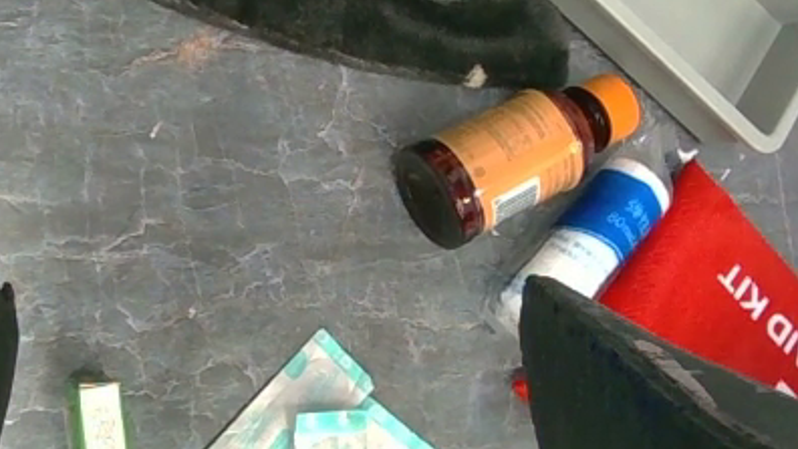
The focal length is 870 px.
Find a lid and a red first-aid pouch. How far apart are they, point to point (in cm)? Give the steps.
Lid: pixel (609, 87), depth ~ 35.5 cm
Red first-aid pouch: pixel (710, 288), depth ~ 37.2 cm
Gap across the image ~ 9.8 cm
Depth gap = 37.2 - 35.5 = 1.7 cm
Straight-line distance = sqrt(gap across the image**2 + depth gap**2) = sqrt(9.8**2 + 1.7**2) = 9.9 cm
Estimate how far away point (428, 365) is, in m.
0.358
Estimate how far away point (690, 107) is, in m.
0.378
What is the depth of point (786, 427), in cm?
8.3
